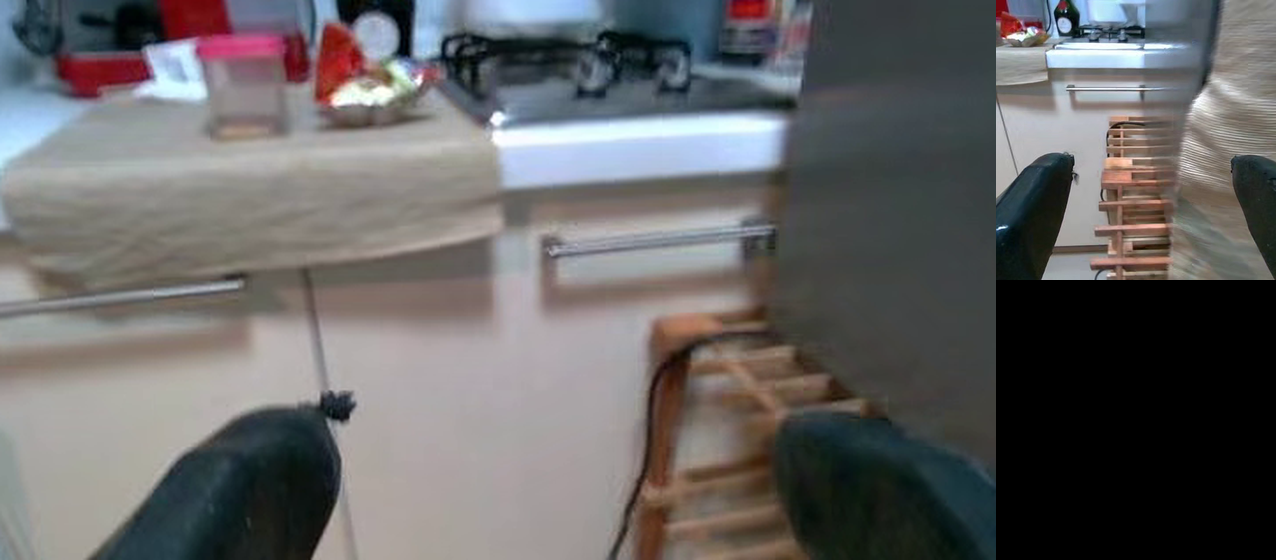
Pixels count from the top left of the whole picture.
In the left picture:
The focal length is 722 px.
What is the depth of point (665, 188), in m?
0.585
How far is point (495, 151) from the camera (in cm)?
53.3
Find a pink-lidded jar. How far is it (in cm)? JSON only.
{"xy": [246, 84], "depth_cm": 54.0}
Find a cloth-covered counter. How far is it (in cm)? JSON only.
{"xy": [246, 177], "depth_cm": 50.6}
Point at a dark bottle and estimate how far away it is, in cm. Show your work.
Pixel: (377, 8)
Edges: (336, 0), (414, 0)
Apparent size = 414 − 336 = 78 px
Real size ≈ 9.6 cm
Depth = focal length × real size ÷ apparent size = 722 × 9.6 ÷ 78 = 88.9 cm
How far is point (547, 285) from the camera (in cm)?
61.3
